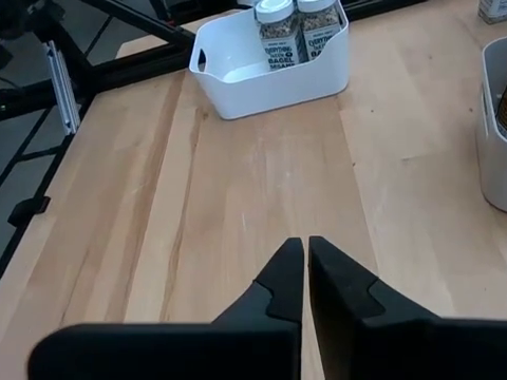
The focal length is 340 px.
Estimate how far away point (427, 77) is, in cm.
40.9
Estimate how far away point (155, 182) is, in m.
0.428
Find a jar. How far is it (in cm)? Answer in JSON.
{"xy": [277, 17], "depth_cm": 39.1}
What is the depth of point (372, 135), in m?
0.375
